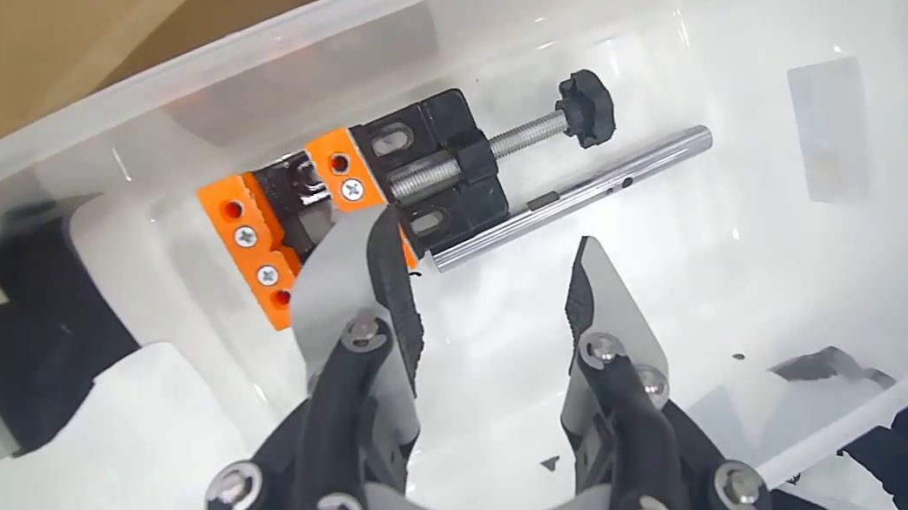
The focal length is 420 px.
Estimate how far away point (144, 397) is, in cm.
19.4
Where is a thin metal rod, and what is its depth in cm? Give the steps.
Location: (577, 189)
Edge pixels: (436, 260), (710, 133)
Apparent size = sqrt((710 - 436)**2 + (260 - 133)**2) = 302 px
Real size ~ 15.4 cm
Depth = focal length * real size / apparent size = 420 * 15.4 / 302 = 21.4 cm
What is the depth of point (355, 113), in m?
0.185
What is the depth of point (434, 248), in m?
0.192
